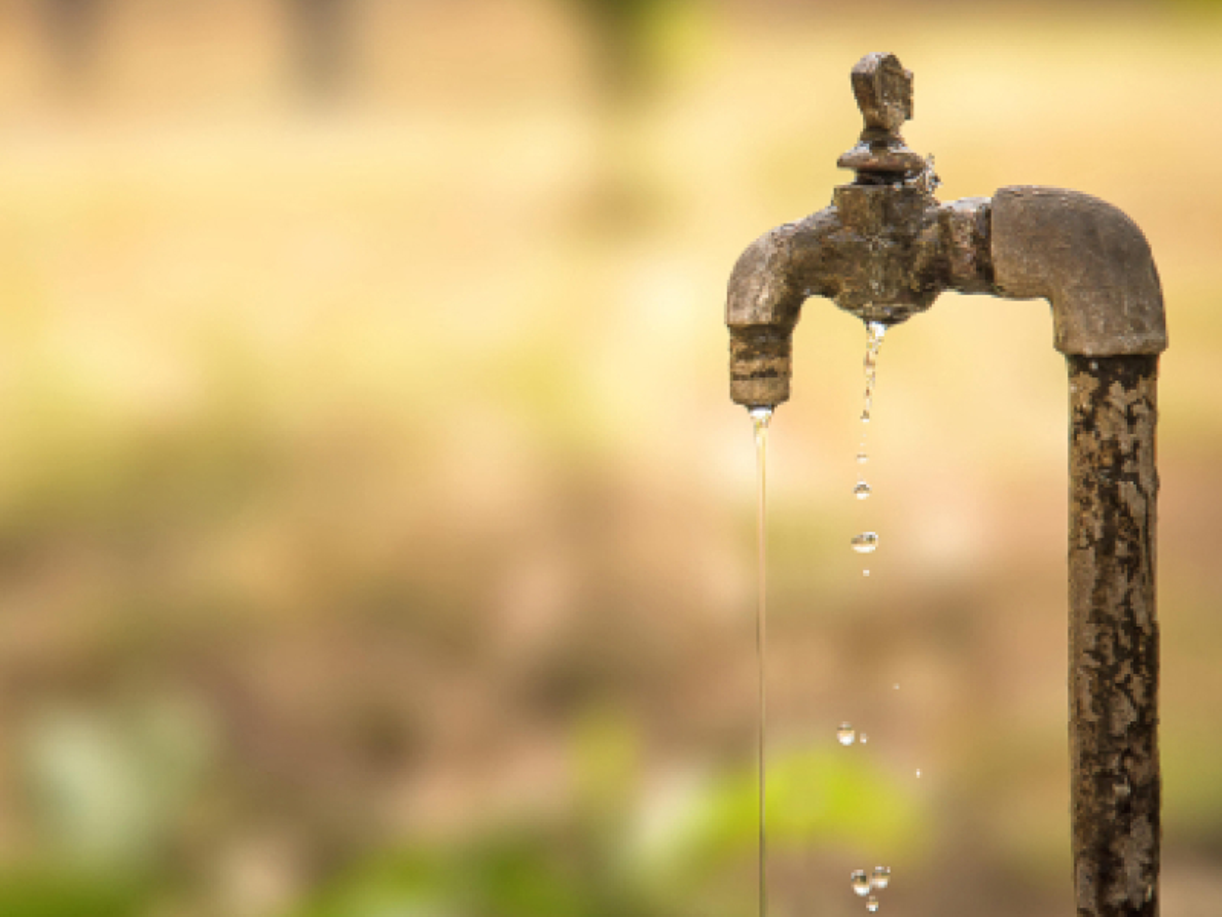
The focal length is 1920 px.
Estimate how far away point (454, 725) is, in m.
0.695
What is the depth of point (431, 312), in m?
0.694
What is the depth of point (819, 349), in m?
0.682
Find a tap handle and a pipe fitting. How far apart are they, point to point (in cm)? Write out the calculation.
Tap handle: at (883, 92), depth ≈ 47.4 cm
Pipe fitting: at (1079, 269), depth ≈ 46.0 cm
Difference in the image plane ≈ 6.3 cm
Depth difference = 47.4 - 46.0 = 1.4 cm
Total distance = √(difference in the image plane² + depth difference²) = √(6.3² + 1.4²) = 6.5 cm
